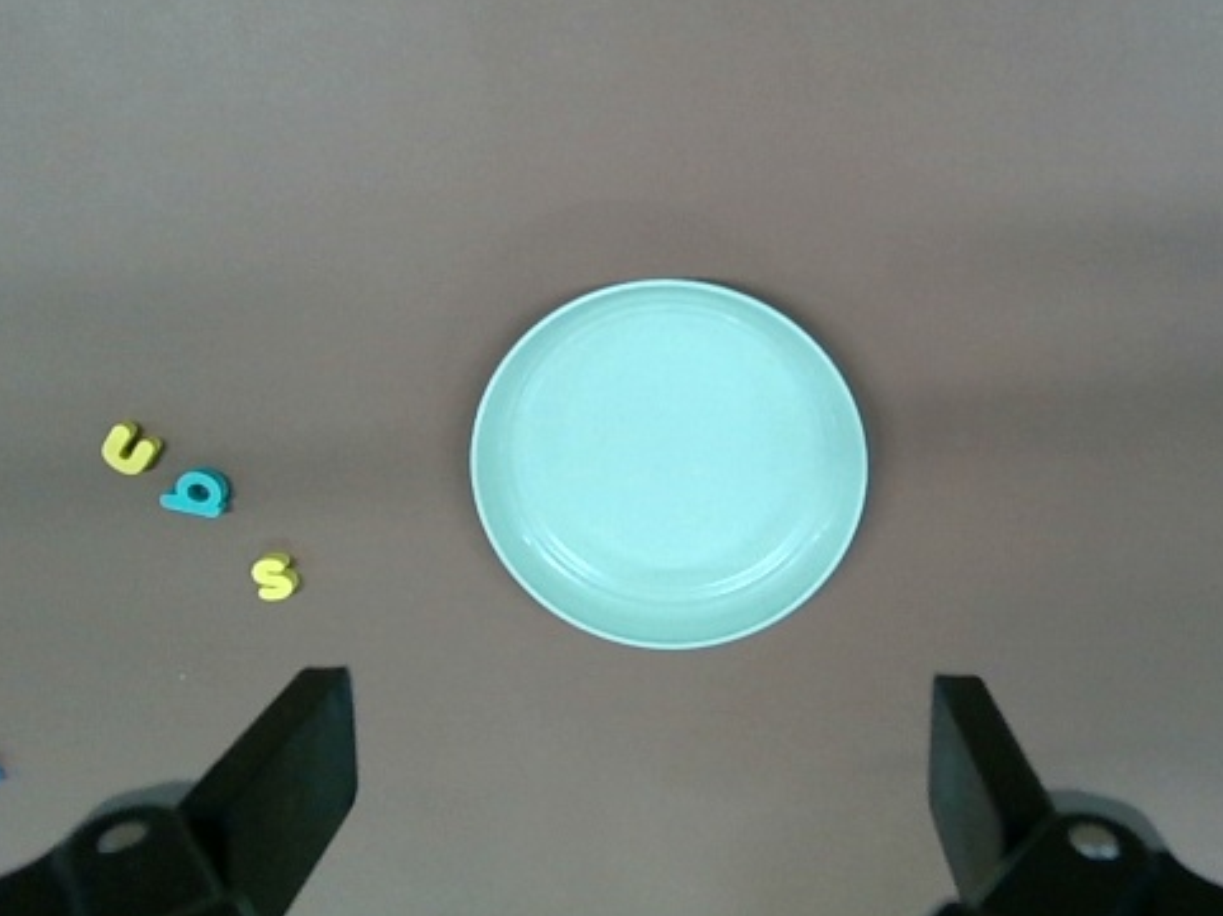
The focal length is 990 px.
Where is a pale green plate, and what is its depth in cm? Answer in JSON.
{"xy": [668, 463], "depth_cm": 51.7}
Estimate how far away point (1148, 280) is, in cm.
49.0
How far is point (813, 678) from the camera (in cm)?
55.2
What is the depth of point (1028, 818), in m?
0.113
